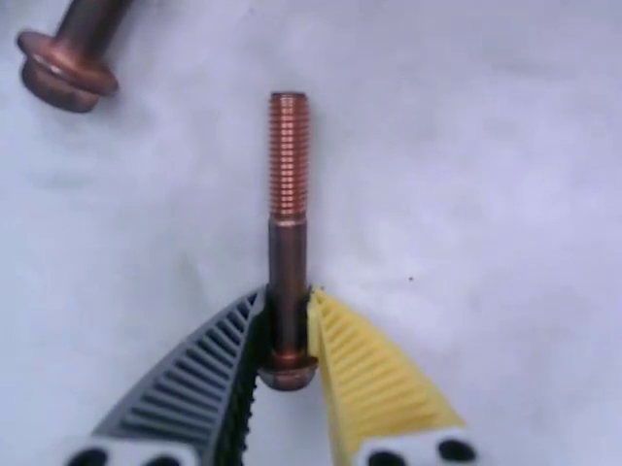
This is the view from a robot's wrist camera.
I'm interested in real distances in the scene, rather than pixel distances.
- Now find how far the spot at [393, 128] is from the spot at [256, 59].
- 35mm
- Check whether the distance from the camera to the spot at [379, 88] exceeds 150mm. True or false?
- false
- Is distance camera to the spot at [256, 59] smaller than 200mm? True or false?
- true
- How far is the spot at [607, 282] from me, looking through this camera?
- 114mm
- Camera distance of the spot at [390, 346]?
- 99mm
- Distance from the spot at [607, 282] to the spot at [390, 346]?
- 63mm
